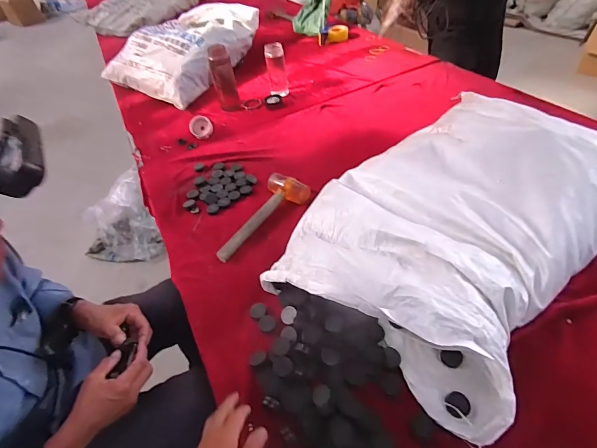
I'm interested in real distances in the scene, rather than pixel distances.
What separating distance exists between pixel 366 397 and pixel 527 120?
0.72 m

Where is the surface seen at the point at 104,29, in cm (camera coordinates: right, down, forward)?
(-119.4, -120.2, 202.2)

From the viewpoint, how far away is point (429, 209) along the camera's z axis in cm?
75.2

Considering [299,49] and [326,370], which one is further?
[299,49]

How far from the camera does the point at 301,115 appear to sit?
3.798 ft

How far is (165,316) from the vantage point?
898 mm

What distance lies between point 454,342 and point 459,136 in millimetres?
546

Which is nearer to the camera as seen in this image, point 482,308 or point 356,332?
point 482,308

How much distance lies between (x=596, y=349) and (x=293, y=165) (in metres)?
0.76

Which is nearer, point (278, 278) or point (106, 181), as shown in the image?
point (278, 278)

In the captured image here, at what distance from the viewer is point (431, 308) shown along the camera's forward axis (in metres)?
0.53

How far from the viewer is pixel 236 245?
80.0 centimetres

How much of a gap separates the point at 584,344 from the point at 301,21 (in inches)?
67.47

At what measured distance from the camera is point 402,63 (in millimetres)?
1373

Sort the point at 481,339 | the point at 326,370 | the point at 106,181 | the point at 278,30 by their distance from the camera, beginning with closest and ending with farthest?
the point at 481,339, the point at 326,370, the point at 278,30, the point at 106,181

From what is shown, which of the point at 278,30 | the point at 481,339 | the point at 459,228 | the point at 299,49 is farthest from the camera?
the point at 278,30

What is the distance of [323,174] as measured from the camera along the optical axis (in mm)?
998

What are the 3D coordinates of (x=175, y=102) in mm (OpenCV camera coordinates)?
(-472, -467, 1281)

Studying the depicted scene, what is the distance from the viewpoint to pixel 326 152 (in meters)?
1.04

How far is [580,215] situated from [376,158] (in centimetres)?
42.1

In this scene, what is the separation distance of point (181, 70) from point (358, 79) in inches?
27.24

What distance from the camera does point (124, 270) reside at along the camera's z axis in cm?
180.0

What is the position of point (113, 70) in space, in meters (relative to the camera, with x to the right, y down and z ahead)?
(-0.822, -0.679, 1.467)
